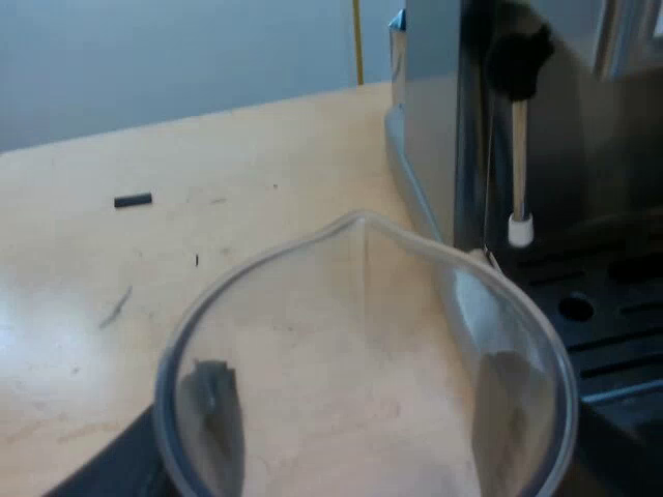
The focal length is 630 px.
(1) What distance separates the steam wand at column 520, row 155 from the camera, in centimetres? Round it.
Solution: 31
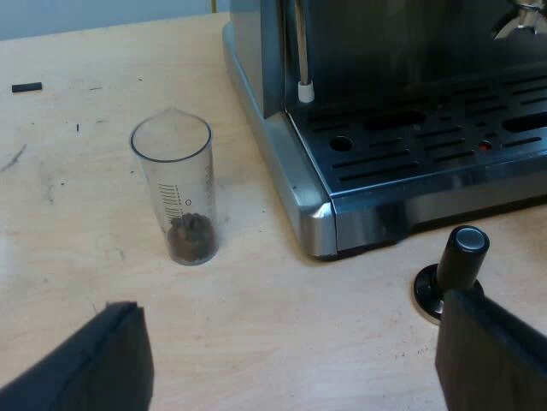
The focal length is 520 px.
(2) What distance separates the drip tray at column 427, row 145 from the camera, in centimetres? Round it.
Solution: 42
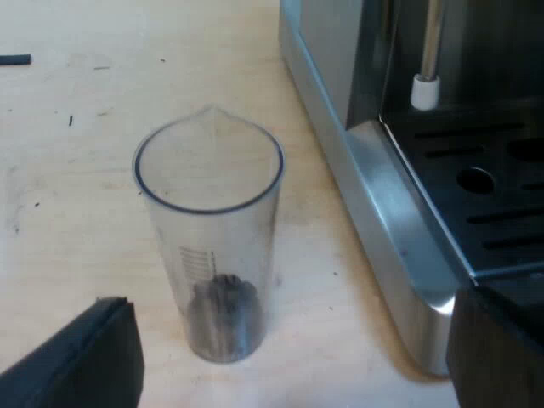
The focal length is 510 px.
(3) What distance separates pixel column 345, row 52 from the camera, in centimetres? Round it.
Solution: 28
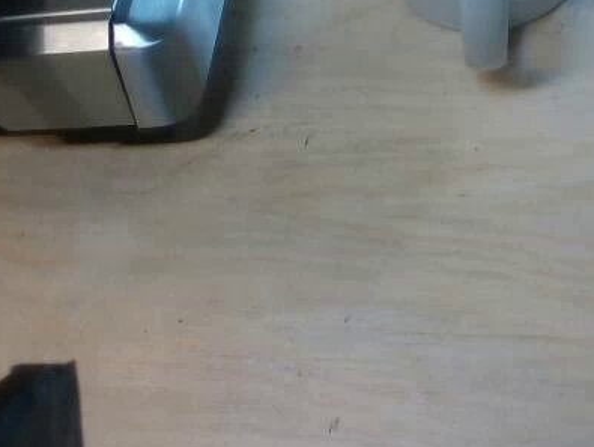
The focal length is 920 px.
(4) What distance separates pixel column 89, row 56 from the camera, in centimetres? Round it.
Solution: 34
